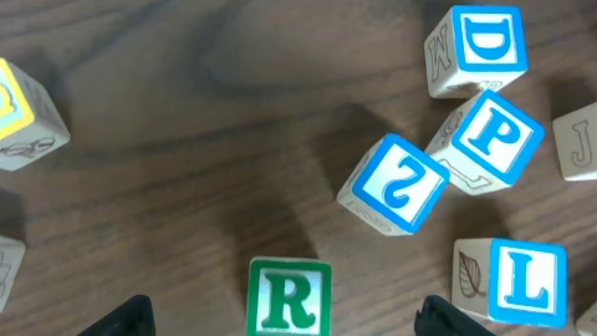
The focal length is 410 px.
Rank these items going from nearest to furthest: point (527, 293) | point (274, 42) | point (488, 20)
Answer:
point (527, 293) < point (488, 20) < point (274, 42)

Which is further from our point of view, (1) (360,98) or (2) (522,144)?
(1) (360,98)

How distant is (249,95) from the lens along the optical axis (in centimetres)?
18.9

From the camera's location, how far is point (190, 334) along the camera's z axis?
166 millimetres

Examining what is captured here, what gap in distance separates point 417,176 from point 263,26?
0.339 ft

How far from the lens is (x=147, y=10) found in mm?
193

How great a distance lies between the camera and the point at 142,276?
169 millimetres

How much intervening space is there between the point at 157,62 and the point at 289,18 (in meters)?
0.067

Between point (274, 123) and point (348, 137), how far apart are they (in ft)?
0.115

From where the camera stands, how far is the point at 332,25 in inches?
7.90

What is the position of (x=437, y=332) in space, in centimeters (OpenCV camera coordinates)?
(2.8, 3.3, 8.1)

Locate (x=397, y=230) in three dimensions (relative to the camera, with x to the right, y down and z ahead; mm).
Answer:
(39, 25, 160)

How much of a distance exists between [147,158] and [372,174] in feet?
0.325

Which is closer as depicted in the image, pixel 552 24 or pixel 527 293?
pixel 527 293

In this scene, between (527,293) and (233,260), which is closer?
(527,293)

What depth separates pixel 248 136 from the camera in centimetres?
18.5

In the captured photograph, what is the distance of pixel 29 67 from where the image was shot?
18.2cm

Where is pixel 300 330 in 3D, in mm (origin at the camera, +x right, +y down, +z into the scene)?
(1, 57, 142)

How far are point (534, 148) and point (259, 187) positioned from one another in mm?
114

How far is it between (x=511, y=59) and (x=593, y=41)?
0.256 ft

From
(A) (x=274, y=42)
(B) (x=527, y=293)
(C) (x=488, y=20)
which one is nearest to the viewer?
(B) (x=527, y=293)

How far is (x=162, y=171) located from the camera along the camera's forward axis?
0.586 feet

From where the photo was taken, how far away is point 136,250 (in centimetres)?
17.1
